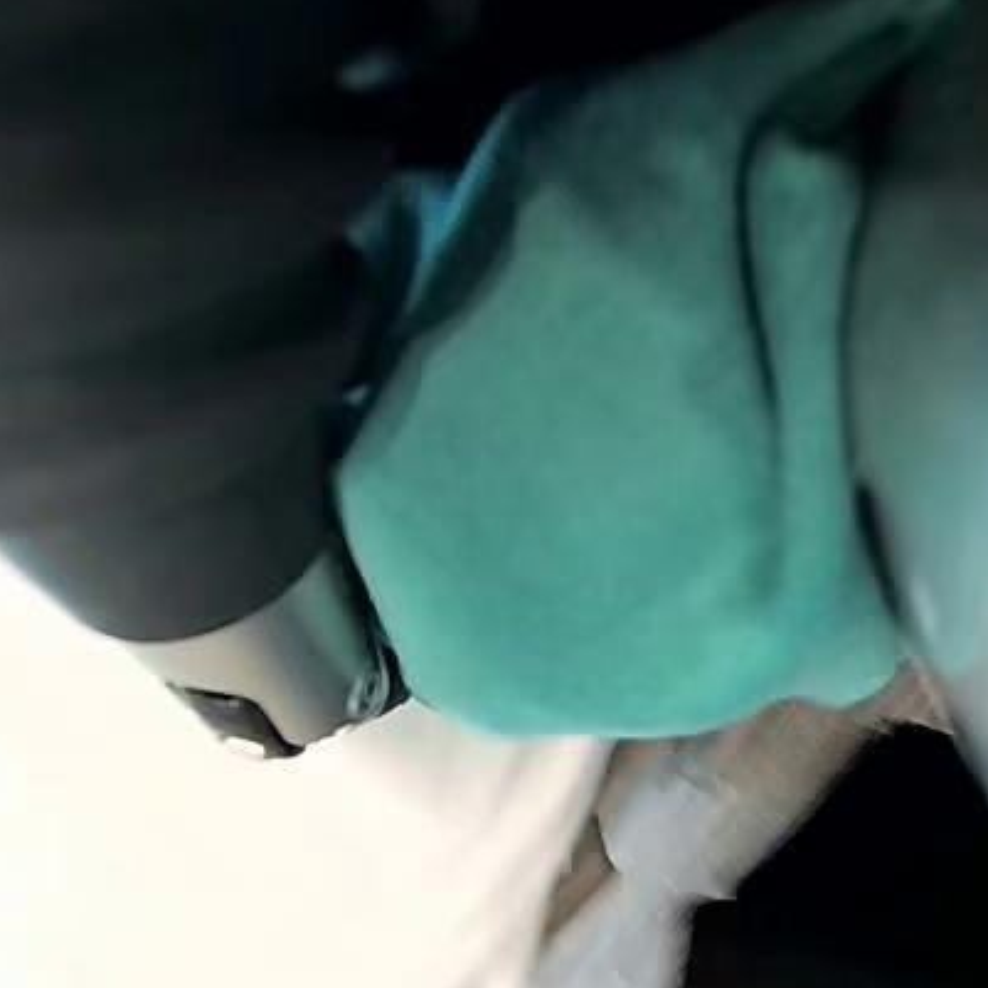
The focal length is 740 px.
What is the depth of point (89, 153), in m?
0.037
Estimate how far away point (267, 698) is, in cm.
7.8
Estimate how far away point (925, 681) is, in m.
0.075
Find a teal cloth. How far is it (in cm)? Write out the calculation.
Pixel: (595, 474)
Edge pixels: (603, 733), (663, 58)
Size in the image = √((663 - 603)² + (733 - 58)²) = 678 px
Physical size ≈ 6.0 cm
Distance = focal length × physical size / size in the image = 740 × 6.0 / 678 = 6.5 cm
